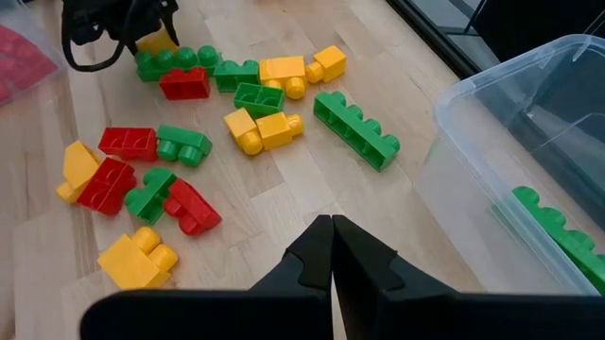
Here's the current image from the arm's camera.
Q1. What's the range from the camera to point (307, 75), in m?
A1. 0.438 m

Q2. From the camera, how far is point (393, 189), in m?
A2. 0.376 m

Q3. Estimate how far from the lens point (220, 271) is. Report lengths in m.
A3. 0.340 m

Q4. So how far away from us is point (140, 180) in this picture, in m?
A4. 0.391 m

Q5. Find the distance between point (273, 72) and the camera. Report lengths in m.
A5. 0.425 m

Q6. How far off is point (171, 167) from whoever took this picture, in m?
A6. 0.400 m

